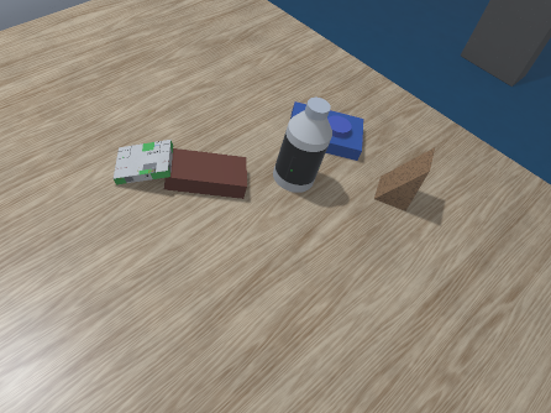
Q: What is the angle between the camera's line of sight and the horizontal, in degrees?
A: 47
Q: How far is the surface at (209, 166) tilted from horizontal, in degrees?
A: 0
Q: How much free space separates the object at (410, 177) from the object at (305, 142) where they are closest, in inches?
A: 3
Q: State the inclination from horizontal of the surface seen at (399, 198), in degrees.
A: 90
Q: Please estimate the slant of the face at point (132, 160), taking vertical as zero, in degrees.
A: 68
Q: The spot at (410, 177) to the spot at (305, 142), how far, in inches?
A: 6
